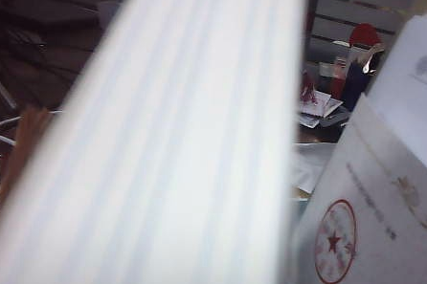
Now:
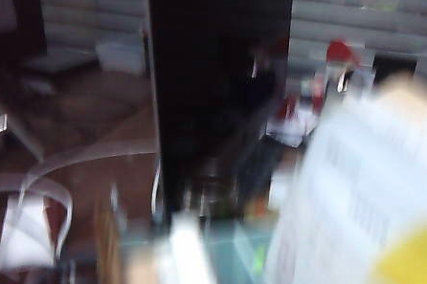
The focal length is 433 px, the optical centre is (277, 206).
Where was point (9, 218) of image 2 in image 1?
out of view
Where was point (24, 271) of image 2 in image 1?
out of view
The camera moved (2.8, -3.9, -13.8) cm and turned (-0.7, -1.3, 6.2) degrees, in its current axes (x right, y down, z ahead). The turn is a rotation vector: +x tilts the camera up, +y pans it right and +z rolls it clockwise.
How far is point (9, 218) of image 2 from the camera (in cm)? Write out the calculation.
Same point in image 1: out of view, so can't triangulate
Depth by eye ≈ 75.4 cm
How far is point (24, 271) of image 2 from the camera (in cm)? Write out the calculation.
Same point in image 1: out of view, so can't triangulate
Depth by eye ≈ 64.0 cm
